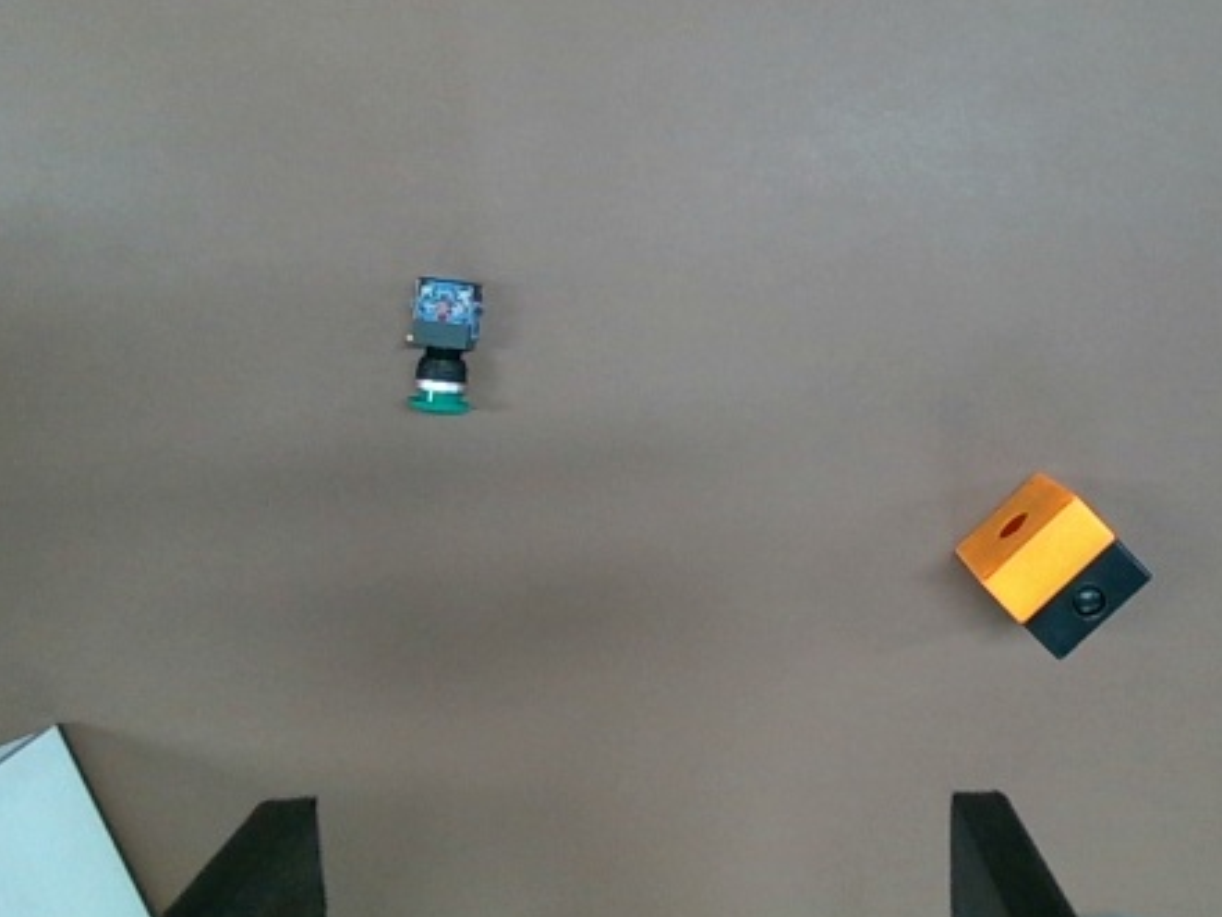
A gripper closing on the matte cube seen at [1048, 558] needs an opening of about 8.8cm.
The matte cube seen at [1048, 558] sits 59.4cm from the camera.
